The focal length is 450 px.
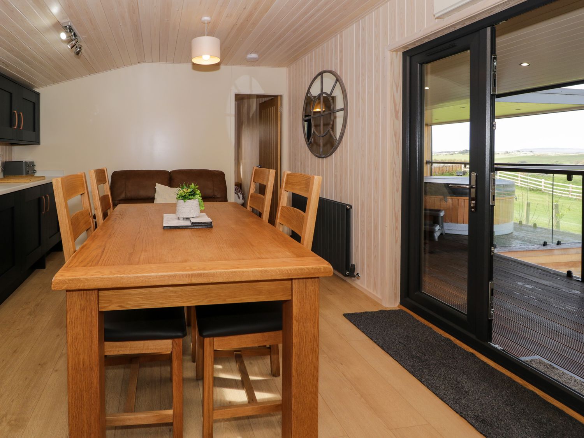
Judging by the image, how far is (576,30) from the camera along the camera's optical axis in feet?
11.7

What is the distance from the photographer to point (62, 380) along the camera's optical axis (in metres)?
2.24

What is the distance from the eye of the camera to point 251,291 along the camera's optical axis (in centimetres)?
139

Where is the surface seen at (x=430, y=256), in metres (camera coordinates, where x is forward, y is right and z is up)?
(3.21, 0.99, -0.27)

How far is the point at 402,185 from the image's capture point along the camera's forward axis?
3.35 meters

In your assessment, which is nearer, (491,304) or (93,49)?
(491,304)

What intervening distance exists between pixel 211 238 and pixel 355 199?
91.6 inches

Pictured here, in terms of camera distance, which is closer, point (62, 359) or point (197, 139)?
point (62, 359)

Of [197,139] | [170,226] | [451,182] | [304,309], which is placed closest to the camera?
[304,309]

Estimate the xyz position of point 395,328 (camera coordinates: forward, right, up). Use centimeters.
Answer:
(296, 68, -72)

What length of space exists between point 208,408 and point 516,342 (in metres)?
1.99

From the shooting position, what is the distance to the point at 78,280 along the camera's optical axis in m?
1.20

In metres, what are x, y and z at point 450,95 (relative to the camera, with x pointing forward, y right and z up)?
(2.91, 1.03, 0.80)

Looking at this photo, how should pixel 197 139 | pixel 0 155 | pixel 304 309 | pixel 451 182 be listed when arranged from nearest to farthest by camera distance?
pixel 304 309 → pixel 451 182 → pixel 0 155 → pixel 197 139

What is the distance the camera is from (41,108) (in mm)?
5352

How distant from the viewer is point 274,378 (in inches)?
90.4

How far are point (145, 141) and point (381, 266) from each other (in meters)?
3.58

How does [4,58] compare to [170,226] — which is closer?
[170,226]

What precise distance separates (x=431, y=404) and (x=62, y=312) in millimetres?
2605

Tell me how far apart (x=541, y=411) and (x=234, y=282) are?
1.54 meters

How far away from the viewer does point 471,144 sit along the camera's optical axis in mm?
2652

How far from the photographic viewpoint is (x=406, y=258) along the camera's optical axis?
3.38 meters

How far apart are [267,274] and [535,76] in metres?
4.83
